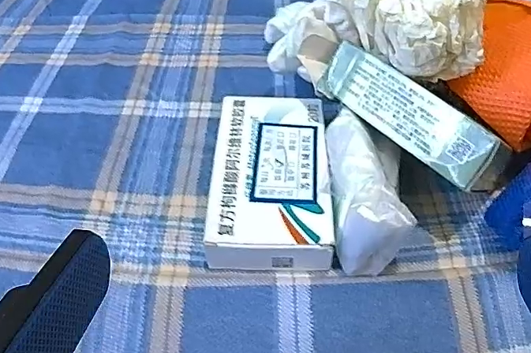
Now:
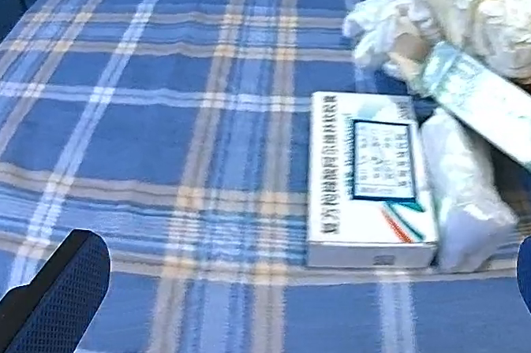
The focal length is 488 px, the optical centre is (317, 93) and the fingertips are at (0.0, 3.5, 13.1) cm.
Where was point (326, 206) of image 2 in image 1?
[224, 208]
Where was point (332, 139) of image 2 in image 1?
[237, 142]
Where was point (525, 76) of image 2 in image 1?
[429, 73]
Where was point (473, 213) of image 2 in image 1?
[365, 215]
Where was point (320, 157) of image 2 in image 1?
[224, 160]
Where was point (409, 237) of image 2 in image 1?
[305, 239]
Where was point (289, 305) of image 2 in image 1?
[189, 306]
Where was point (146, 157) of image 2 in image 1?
[66, 163]
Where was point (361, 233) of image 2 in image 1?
[257, 235]
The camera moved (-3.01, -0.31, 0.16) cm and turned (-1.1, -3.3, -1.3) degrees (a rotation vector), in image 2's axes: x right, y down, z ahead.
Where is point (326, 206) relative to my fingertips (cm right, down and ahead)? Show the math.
Same point in image 1: (224, 208)
Lens distortion: small
Without the rotation = (224, 208) rotated by (1.1, 3.3, 1.3) degrees = (251, 195)
Disparity in x = 251 - 326 = -75 px
Pixels from centre = 251 - 317 = -66 px
Depth = (focal length · move right - pixels from centre · move ahead) / disparity = (488 · (-3.01) - (-66) · 0.16) / (-75) = (-1468.88 - (-10.56)) / (-75) = -1458.32 / (-75) = 19.4 cm
Right of the camera = (x - centre x) · depth / focal length = (326 - 317) · 19.4 / 488 = 0.4 cm
Down from the camera = (y - centre y) · depth / focal length = (206 - 93) · 19.4 / 488 = 4.5 cm
Offset = (right, down, depth) - fingertips = (0.4, 4.5, 19.4) - (0.0, 3.5, 13.1) = (0.4, 1.0, 6.3) cm
Would the fingertips close on that exact spot? no
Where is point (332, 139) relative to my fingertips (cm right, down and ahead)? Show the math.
Same point in image 1: (237, 142)
Lens distortion: small
Without the rotation = (237, 142) rotated by (1.1, 3.3, 1.3) degrees = (265, 131)
Disparity in x = 265 - 332 = -67 px
Pixels from centre = 265 - 317 = -52 px
Depth = (focal length · move right - pixels from centre · move ahead) / disparity = (488 · (-3.01) - (-52) · 0.16) / (-67) = (-1468.88 - (-8.32)) / (-67) = -1460.56 / (-67) = 21.8 cm
Right of the camera = (x - centre x) · depth / focal length = (332 - 317) · 21.8 / 488 = 0.7 cm
Down from the camera = (y - centre y) · depth / focal length = (139 - 93) · 21.8 / 488 = 2.1 cm
Offset = (right, down, depth) - fingertips = (0.7, 2.1, 21.8) - (0.0, 3.5, 13.1) = (0.7, -1.4, 8.7) cm
Would the fingertips close on that exact spot? no
